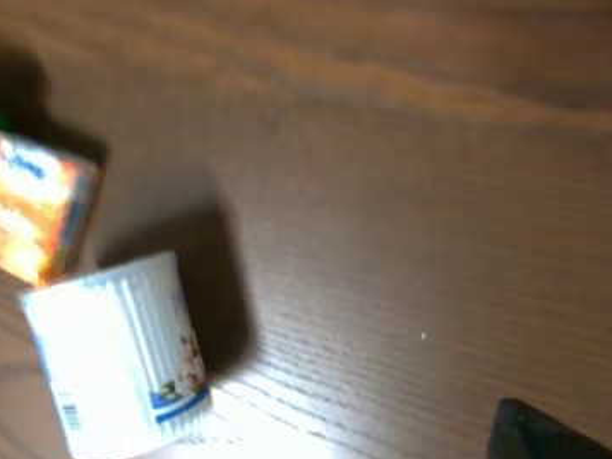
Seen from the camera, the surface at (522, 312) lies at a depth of 267 mm.
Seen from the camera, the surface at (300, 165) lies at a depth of 282 mm.
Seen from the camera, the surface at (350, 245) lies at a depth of 280 mm.
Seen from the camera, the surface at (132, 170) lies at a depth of 301 mm.
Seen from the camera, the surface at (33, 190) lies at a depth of 281 mm.
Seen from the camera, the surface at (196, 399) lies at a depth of 252 mm.
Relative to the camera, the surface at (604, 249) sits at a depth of 259 mm.
